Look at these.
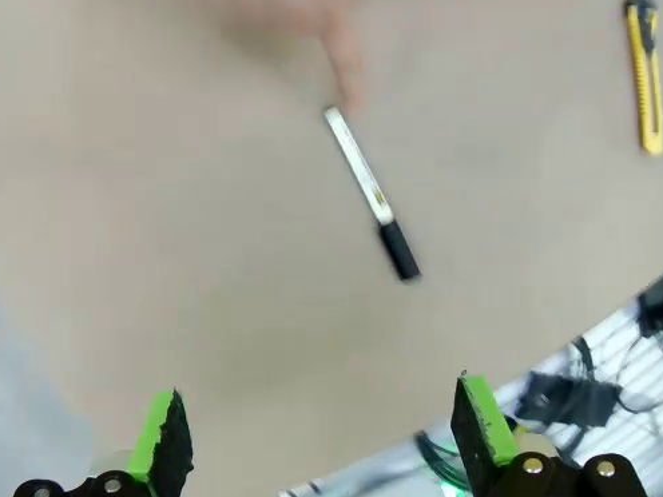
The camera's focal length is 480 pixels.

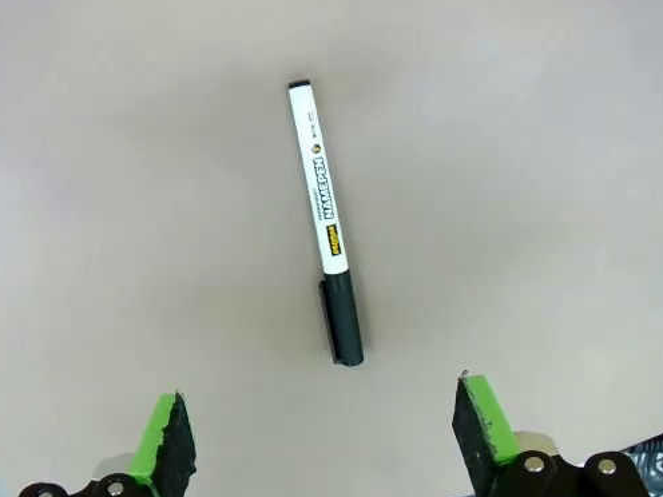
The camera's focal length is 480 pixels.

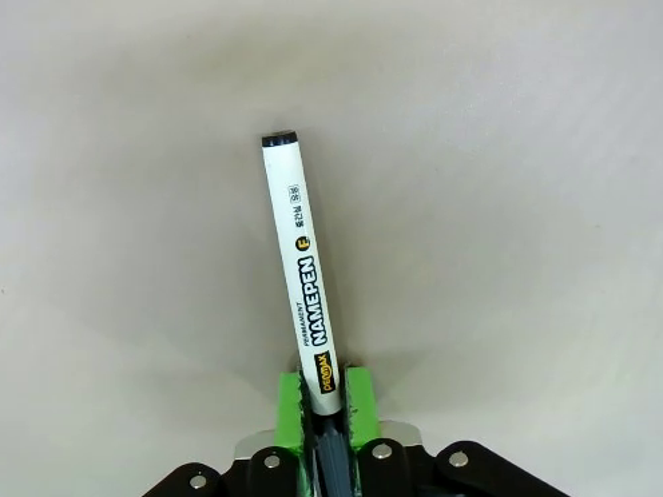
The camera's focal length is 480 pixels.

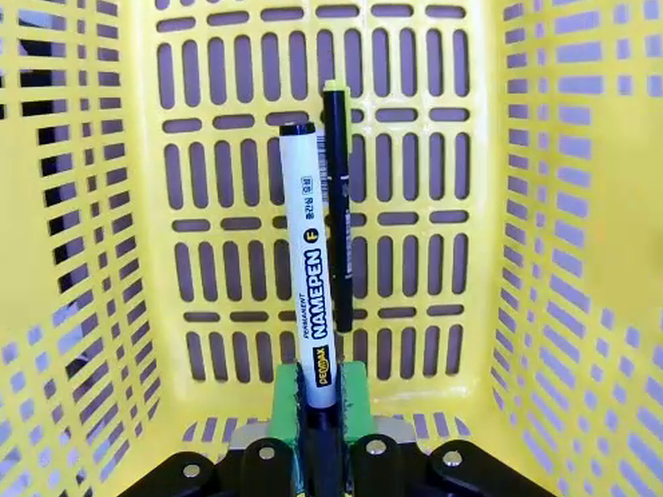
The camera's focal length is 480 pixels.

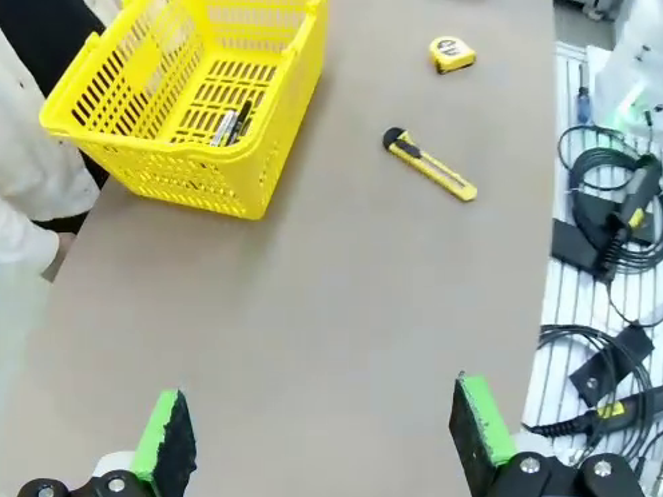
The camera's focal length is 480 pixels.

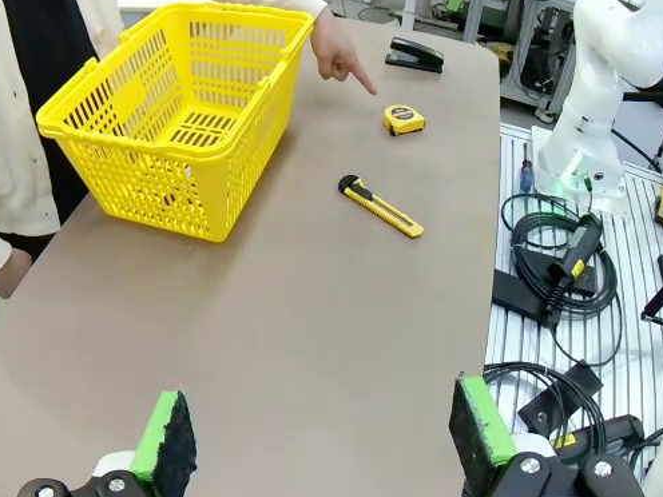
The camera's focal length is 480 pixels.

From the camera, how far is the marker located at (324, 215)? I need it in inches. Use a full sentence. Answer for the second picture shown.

The marker located at (324, 215) has a depth from the camera of 8.6 inches.

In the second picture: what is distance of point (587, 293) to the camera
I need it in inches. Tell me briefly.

The camera depth at point (587, 293) is 9.2 inches.

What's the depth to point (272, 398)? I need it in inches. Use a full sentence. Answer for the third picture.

As far as I can tell, point (272, 398) is 6.4 inches from the camera.

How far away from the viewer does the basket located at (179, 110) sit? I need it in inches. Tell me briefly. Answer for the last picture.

The basket located at (179, 110) sits 30.5 inches from the camera.

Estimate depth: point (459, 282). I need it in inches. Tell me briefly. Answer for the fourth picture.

The camera is separated from point (459, 282) by 10.5 inches.

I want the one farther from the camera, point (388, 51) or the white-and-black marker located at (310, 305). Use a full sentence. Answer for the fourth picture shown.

Between the white-and-black marker located at (310, 305) and point (388, 51), the one that lies farther from the camera is point (388, 51).

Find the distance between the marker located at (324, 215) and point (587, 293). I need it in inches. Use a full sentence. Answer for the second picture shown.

The straight-line distance between the marker located at (324, 215) and point (587, 293) is 5.8 inches.

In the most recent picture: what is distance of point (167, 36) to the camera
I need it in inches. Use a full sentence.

Seen from the camera, point (167, 36) lies at a depth of 27.1 inches.

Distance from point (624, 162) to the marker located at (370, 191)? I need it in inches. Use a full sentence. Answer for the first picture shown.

The 3D distance between the marker located at (370, 191) and point (624, 162) comes to 8.8 inches.

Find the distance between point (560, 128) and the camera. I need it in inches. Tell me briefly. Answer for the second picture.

From the lens, point (560, 128) is about 8.2 inches away.

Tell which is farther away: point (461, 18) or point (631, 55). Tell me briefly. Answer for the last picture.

For point (461, 18) versus point (631, 55), the deeper object is point (461, 18).

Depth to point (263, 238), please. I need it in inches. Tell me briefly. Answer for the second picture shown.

From the lens, point (263, 238) is about 8.9 inches away.

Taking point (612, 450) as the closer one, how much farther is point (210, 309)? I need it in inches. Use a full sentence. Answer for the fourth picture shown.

The distance from the camera to point (210, 309) minus the distance to point (612, 450) comes out to 4.5 inches.

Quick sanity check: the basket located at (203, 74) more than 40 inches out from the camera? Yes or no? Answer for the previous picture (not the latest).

No.

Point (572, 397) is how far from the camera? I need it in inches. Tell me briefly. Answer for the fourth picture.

In camera coordinates, point (572, 397) has a depth of 7.2 inches.

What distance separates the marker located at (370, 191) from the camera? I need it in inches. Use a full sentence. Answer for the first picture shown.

The distance between the camera and the marker located at (370, 191) comes out to 13.4 inches.

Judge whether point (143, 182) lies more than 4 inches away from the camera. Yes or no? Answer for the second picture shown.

Yes.

